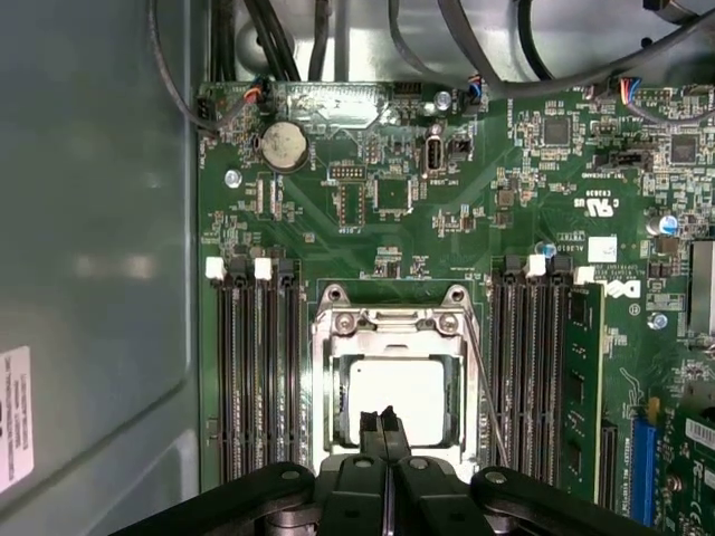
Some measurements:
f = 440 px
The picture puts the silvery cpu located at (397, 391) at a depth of 7.7 inches.
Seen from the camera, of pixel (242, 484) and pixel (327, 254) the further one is pixel (327, 254).
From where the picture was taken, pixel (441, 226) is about 7.9 inches away.
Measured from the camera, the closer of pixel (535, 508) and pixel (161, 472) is pixel (535, 508).
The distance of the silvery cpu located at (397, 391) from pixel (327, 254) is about 2.7 inches.
